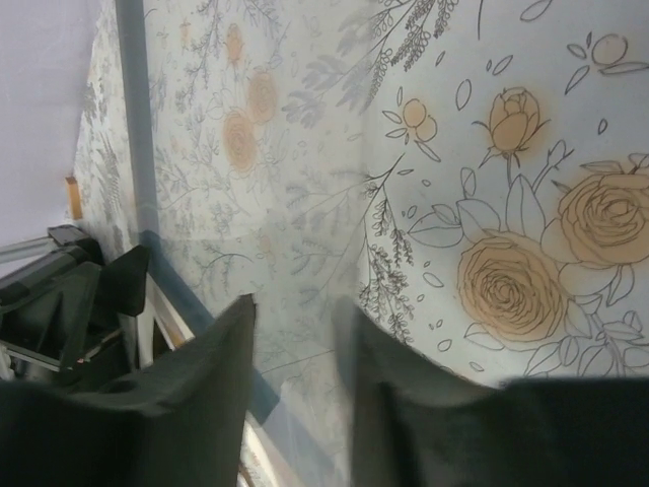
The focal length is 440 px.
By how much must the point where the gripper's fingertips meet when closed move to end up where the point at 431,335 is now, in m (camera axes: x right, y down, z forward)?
(0.054, 0.018, 0.037)

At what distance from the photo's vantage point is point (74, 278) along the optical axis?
334 millimetres

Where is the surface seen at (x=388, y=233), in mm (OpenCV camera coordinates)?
(27, -4, 191)

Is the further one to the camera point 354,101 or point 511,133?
point 354,101

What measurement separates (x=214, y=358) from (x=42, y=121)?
62.3 centimetres

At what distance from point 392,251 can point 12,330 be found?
0.320 m

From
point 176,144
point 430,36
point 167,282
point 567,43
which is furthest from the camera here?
point 167,282

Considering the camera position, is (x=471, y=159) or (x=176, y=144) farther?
(x=176, y=144)

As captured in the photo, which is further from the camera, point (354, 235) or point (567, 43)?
point (354, 235)

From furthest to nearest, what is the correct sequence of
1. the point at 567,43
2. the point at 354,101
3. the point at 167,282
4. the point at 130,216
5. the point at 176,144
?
1. the point at 130,216
2. the point at 167,282
3. the point at 176,144
4. the point at 354,101
5. the point at 567,43

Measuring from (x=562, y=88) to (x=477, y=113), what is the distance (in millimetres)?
27

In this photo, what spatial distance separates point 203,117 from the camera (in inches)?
11.79

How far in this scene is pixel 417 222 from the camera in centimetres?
17.7

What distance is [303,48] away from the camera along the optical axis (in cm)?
20.4

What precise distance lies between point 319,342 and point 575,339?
0.143m

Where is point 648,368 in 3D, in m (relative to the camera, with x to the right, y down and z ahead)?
(0.090, 0.035, 0.126)

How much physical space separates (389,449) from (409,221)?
0.120m

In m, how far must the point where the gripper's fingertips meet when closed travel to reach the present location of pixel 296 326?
0.124

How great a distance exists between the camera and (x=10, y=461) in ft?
0.100

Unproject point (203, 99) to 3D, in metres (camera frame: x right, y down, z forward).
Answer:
(-0.082, -0.097, 0.293)

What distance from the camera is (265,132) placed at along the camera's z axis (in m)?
0.246

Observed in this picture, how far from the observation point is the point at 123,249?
22.81 inches

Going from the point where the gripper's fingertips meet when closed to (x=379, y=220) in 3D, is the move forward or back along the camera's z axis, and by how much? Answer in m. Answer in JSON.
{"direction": "forward", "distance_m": 0.044}

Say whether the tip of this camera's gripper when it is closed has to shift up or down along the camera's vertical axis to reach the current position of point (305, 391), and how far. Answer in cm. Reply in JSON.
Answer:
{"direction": "down", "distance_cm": 7.5}

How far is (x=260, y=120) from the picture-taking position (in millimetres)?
247

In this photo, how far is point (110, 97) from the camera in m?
0.458

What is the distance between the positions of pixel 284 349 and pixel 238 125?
14.6 centimetres
